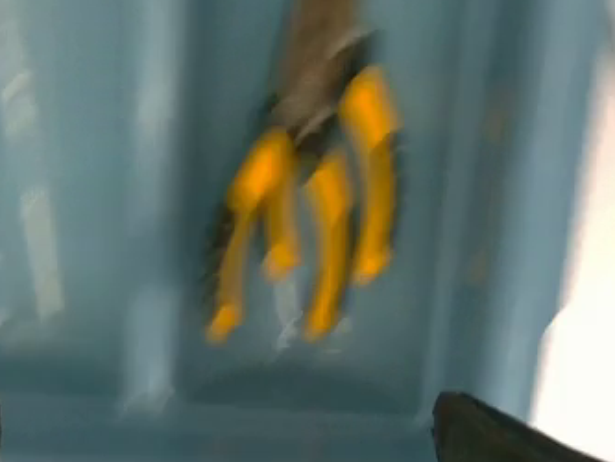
1. Is pixel (512,43) less than 40 cm away from where the picture was taken?
Yes
2. Give me the depth of pixel (146,218). Use centimetres.
It's about 25.2 cm away.
3. Range to pixel (479,228)? Use centimetres.
27.4 cm or so.
4. how far apart pixel (516,185) and pixel (146,218)
Use centimetres.
They're about 12.5 cm apart.
